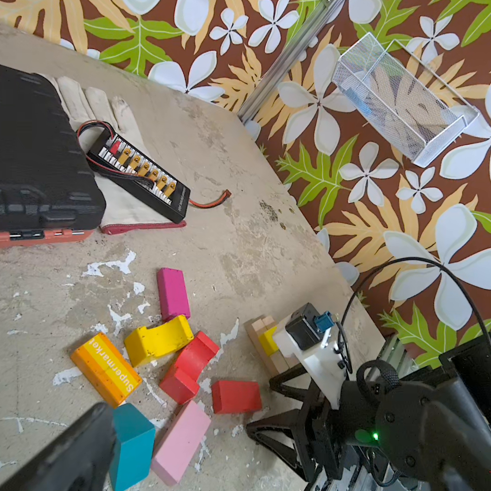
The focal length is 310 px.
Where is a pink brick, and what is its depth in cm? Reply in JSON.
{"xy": [178, 447], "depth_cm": 27.7}
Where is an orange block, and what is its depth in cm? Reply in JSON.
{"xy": [110, 373], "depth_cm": 27.2}
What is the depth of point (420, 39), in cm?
70.2
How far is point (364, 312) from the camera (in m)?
0.756
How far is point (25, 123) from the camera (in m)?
0.298
